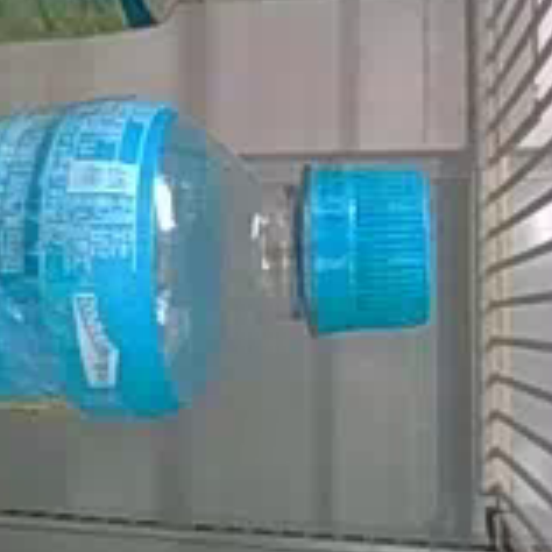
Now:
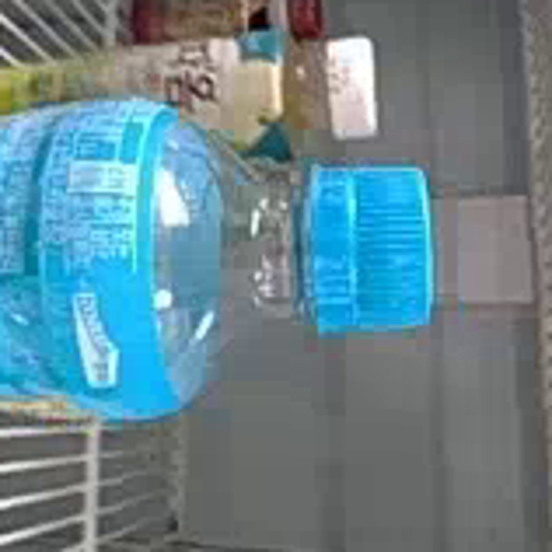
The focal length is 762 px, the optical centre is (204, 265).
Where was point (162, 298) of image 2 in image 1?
moved
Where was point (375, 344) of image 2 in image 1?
hidden
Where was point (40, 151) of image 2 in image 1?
moved
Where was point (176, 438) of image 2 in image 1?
out of view
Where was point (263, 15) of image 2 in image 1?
out of view
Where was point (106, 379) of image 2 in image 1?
moved
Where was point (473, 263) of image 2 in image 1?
[383, 90]
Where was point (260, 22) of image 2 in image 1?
out of view
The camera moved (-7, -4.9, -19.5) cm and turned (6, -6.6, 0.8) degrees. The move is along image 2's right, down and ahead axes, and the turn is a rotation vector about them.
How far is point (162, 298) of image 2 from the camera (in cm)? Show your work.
Same point in image 1: it moved, so can't triangulate
Estimated depth ≈ 12.9 cm
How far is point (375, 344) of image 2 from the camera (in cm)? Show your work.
Same point in image 1: hidden, so can't triangulate
Estimated depth ≈ 59.1 cm
